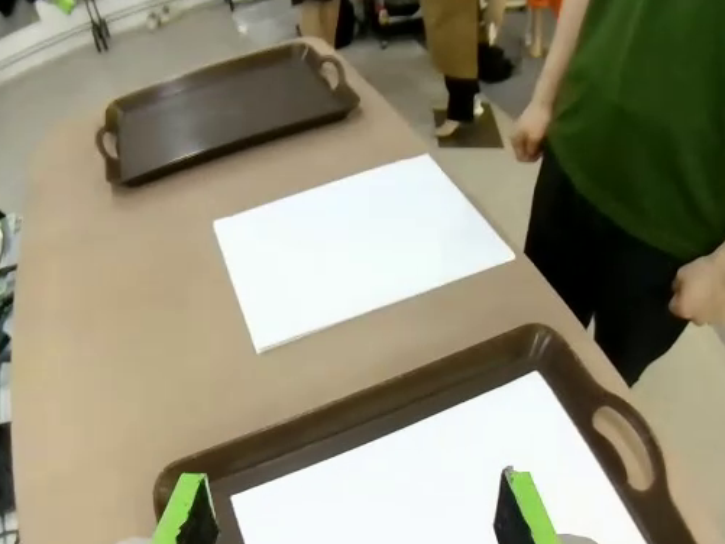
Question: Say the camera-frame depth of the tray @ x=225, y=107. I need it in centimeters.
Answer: 80 centimetres.

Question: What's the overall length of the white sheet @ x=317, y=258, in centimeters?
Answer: 29 centimetres.

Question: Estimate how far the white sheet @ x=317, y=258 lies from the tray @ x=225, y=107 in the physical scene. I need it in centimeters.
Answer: 40 centimetres.

